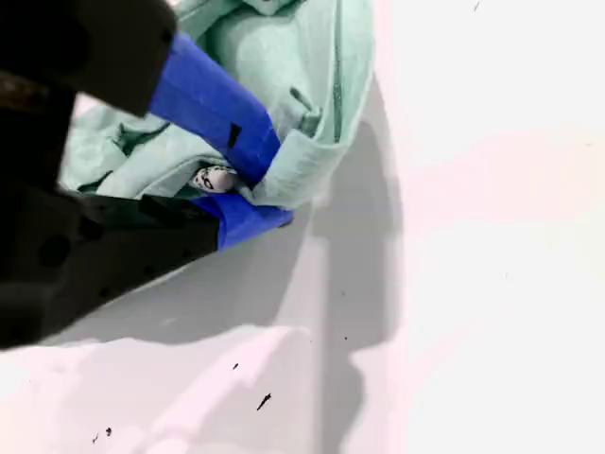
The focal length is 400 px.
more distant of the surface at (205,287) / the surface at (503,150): the surface at (205,287)
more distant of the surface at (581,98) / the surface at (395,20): the surface at (395,20)
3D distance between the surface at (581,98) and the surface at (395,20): 2.8 inches
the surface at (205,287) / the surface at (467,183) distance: 4.0 inches
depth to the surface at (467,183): 4.9 inches
